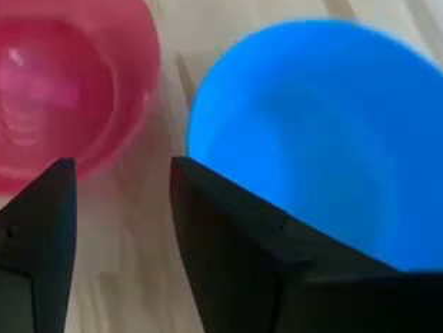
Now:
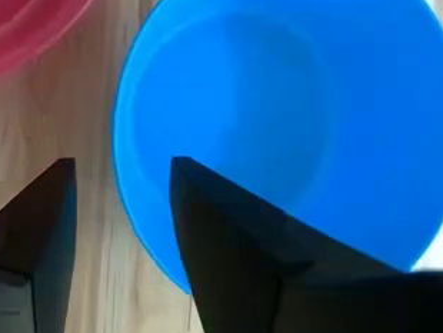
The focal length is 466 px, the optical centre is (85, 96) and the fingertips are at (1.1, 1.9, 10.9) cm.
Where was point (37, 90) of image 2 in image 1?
[128, 189]
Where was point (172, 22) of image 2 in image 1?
[216, 110]
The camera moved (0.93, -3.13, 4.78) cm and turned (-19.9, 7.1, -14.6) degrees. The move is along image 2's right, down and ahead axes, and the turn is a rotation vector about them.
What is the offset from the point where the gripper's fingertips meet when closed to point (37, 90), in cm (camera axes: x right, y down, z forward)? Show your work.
Same point in image 1: (128, 189)
Lens distortion: small
Corrected for the turn = (128, 189) rotated by (19.9, -7.1, 14.6) degrees = (66, 27)
Parallax in y = 27 − 90 = -63 px
Pixels from centre = 27 − 96 = -69 px
Depth = (focal length × move down − pixels from centre × move ahead) / parallax = (466 × (-3.13) − (-69) × 4.78) / (-63) = (-1458.58 − (-329.82)) / (-63) = -1128.76 / (-63) = 17.9 cm
Right of the camera = (x − centre x) × depth / focal length = (37 − 85) × 17.9 / 466 = -1.8 cm
Down from the camera = (y − centre y) × depth / focal length = (90 − 96) × 17.9 / 466 = -0.2 cm
From the fingertips = (right, down, depth) − fingertips = (-1.8, -0.2, 17.9) − (1.1, 1.9, 10.9) = (-2.9, -2.1, 7.0) cm
Would the fingertips close on that exact spot? no
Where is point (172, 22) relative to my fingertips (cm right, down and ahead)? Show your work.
Same point in image 1: (216, 110)
Lens distortion: small
Corrected for the turn = (216, 110) rotated by (19.9, -7.1, 14.6) degrees = (173, -27)
Parallax in y = -27 − 22 = -49 px
Pixels from centre = -27 − 96 = -123 px
Depth = (focal length × move down − pixels from centre × move ahead) / parallax = (466 × (-3.13) − (-123) × 4.78) / (-49) = (-1458.58 − (-587.94)) / (-49) = -870.64 / (-49) = 17.8 cm
Right of the camera = (x − centre x) × depth / focal length = (172 − 85) × 17.8 / 466 = 3.3 cm
Down from the camera = (y − centre y) × depth / focal length = (22 − 96) × 17.8 / 466 = -2.8 cm
From the fingertips = (right, down, depth) − fingertips = (3.3, -2.8, 17.8) − (1.1, 1.9, 10.9) = (2.2, -4.7, 6.9) cm
Would the fingertips close on that exact spot? no
